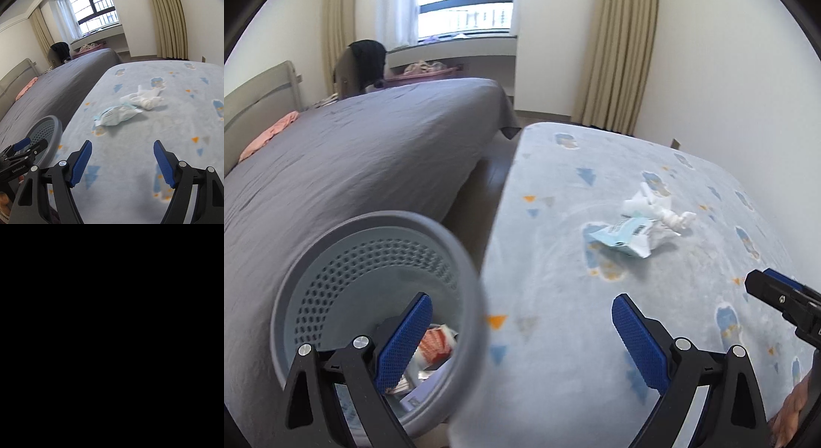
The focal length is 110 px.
### What's the depth of the light blue patterned blanket seen at (191, 112) in this frame? Measure in centimeters. Tell me briefly.
Roughly 21.0 cm from the viewpoint.

### From the camera, how far is the surface at (200, 126)? Measure in centimeters. Tell me briefly.
I'd estimate 17.5 cm.

### Give the depth of the grey perforated basket seen at (58, 125) relative to the camera. Measure in centimeters. Tell me briefly.
The camera is 32.0 cm from the grey perforated basket seen at (58, 125).

